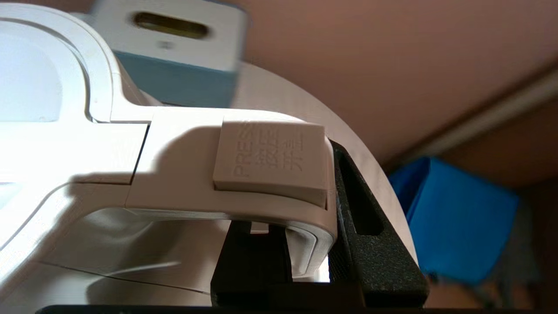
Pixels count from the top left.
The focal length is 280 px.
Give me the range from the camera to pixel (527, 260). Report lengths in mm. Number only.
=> 692
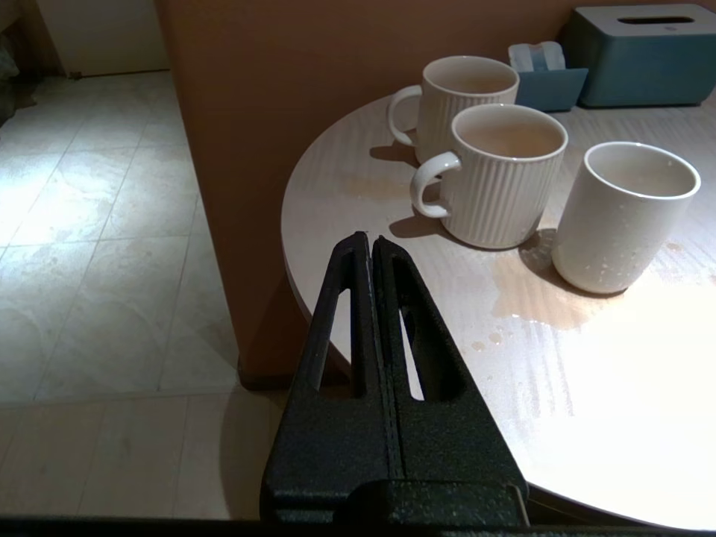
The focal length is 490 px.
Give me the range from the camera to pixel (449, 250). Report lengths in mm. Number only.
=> 448
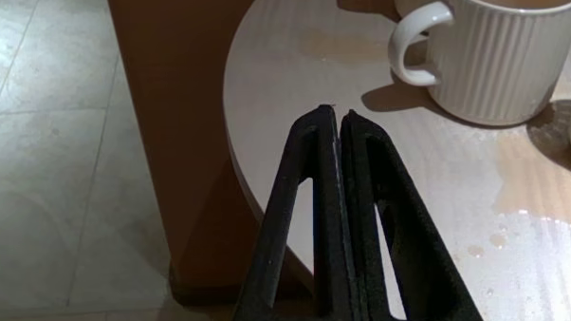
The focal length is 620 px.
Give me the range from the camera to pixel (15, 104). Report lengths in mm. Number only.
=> 1627
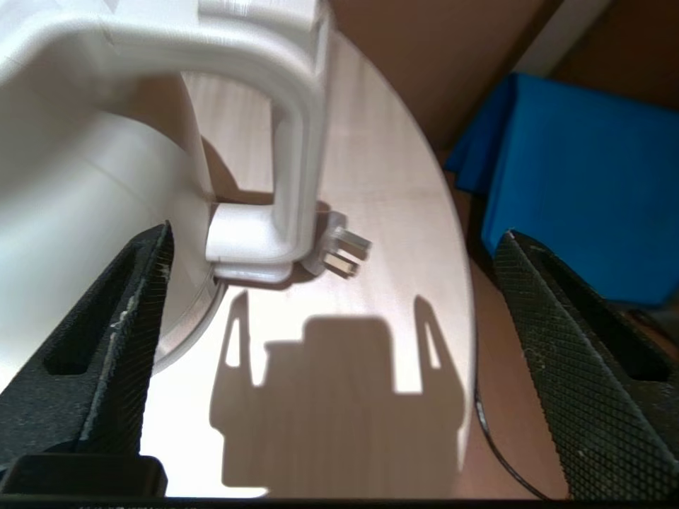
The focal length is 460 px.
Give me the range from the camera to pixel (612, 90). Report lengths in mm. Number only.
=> 599
